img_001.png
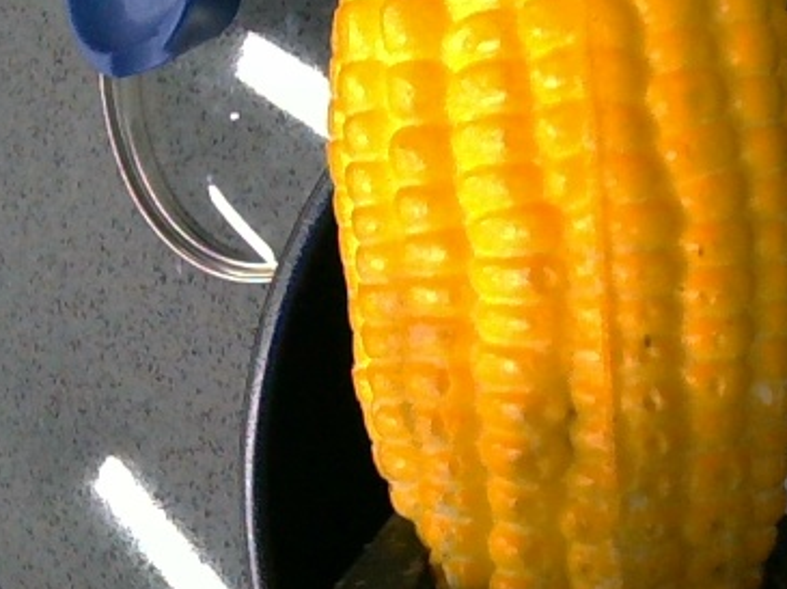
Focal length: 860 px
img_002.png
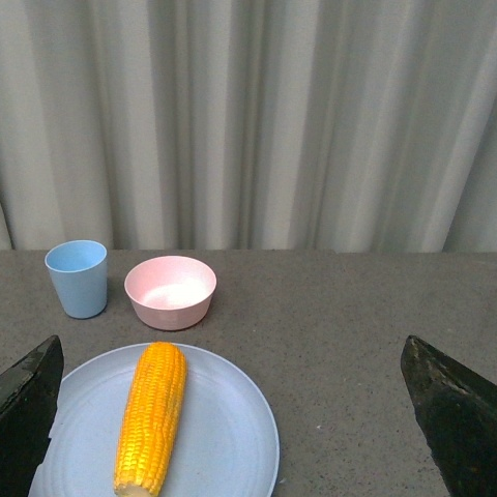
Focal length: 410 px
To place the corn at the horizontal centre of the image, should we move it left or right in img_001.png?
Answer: left
